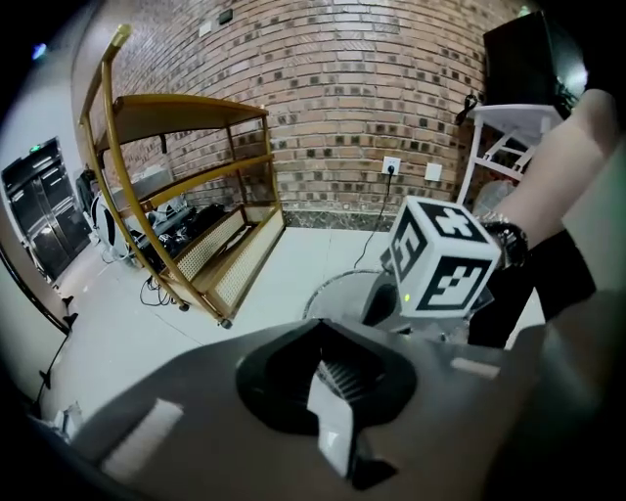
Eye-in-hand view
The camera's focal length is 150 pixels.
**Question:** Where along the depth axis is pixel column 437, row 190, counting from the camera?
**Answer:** 66 cm.

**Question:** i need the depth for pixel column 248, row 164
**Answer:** About 49 cm from the camera.

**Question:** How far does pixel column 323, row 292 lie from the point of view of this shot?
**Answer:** It's about 27 cm away.

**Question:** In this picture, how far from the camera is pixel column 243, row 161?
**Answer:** The depth is 45 cm.

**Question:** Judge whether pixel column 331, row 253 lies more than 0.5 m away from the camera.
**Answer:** Yep.

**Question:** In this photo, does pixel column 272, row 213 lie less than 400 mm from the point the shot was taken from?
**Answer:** Nope.

